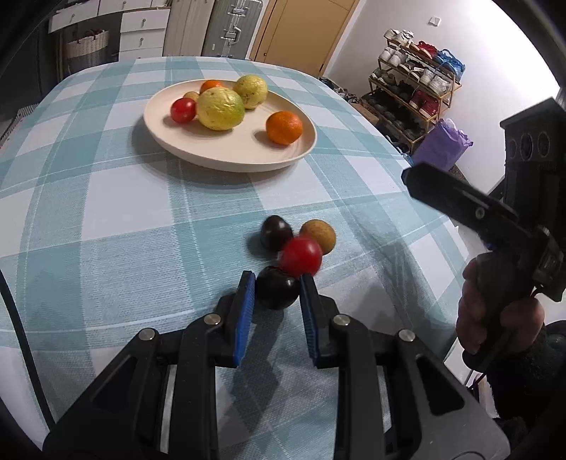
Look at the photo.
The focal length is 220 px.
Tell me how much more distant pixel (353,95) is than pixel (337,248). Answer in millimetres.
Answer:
Estimated 1705 millimetres.
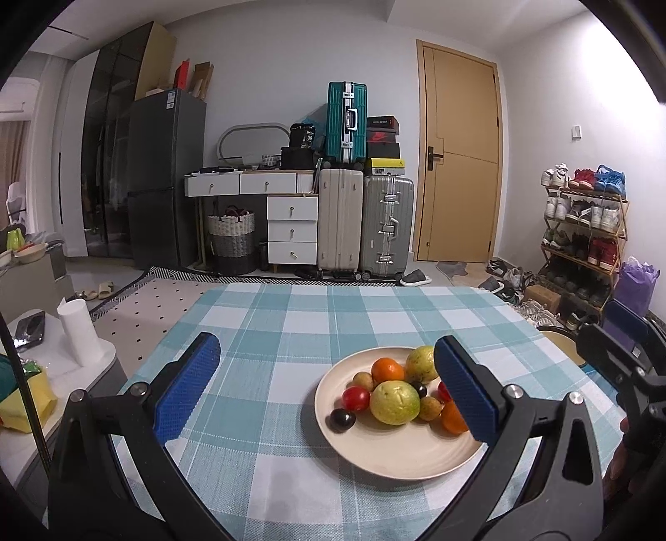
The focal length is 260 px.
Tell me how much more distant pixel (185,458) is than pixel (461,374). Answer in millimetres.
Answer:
Estimated 104 millimetres.
